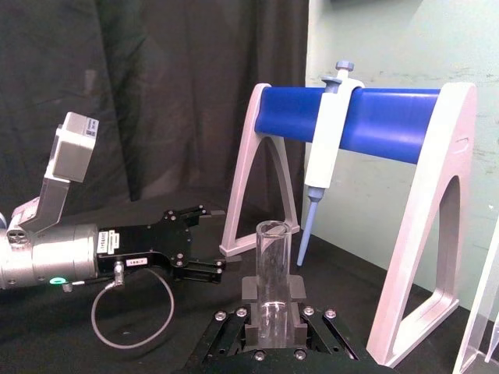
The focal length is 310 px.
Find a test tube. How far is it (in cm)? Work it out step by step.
Pixel: (269, 326)
Opposite edges: (257, 284), (288, 284)
Size in pixels = 288 - 257 = 31 px
Real size: about 1.4 cm
Distance from the camera = focal length * real size / size in pixels = 310 * 1.4 / 31 = 14.0 cm
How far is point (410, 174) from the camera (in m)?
0.712
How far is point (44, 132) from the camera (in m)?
0.600
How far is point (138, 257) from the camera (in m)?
0.321
